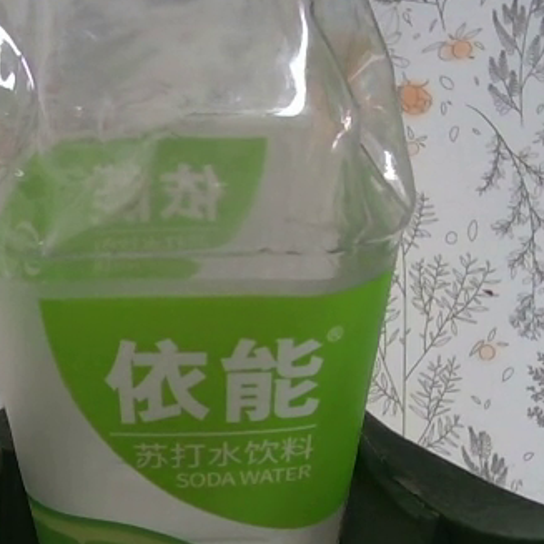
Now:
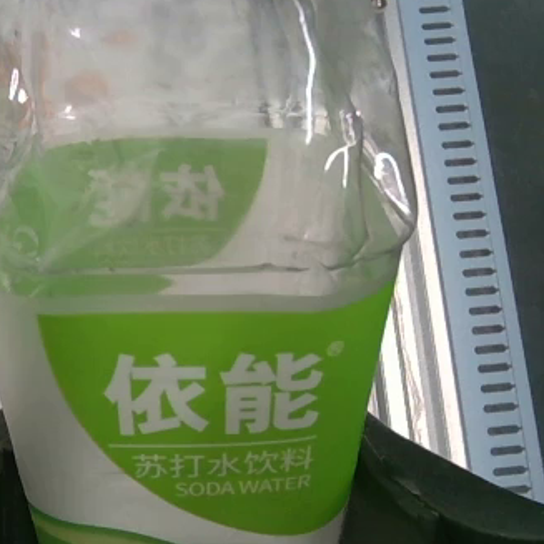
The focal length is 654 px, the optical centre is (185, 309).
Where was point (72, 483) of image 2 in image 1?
moved
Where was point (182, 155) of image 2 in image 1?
moved
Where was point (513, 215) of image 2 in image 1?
out of view
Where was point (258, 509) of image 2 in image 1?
moved
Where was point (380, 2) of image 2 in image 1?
out of view
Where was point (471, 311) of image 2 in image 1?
out of view
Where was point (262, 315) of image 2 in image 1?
moved
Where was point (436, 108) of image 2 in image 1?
out of view
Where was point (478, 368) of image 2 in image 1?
out of view
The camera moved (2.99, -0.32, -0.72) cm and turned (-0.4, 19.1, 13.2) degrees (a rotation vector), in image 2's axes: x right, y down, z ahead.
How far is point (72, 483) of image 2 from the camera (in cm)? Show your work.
In image 1: it moved, so can't triangulate
Estimated depth ≈ 8.8 cm
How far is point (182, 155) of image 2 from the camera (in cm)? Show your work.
In image 1: it moved, so can't triangulate
Estimated depth ≈ 6.9 cm
